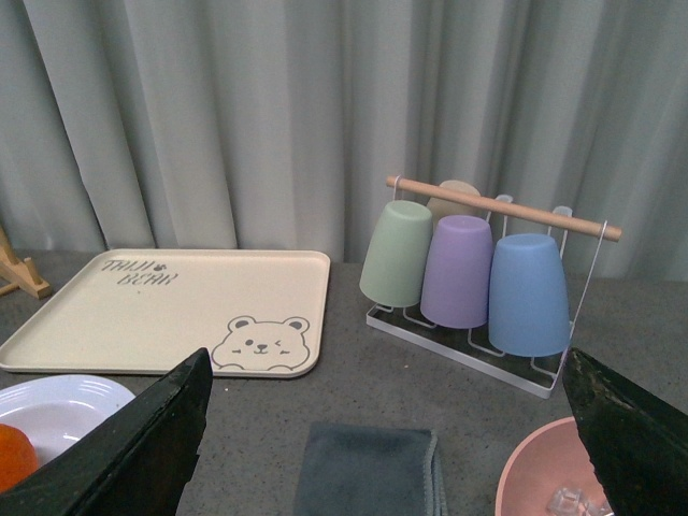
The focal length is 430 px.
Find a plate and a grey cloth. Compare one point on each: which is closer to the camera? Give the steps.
Plate: at (56, 409), depth ≈ 42.3 cm
Grey cloth: at (359, 470), depth ≈ 36.5 cm
Compare the depths: 36.5 < 42.3
Closer to the camera: grey cloth
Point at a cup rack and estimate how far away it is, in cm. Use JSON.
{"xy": [469, 348], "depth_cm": 49.2}
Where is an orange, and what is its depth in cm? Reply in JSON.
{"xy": [17, 452], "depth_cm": 35.3}
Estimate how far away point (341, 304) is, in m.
0.589
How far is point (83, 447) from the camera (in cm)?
6.8
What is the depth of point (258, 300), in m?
0.595
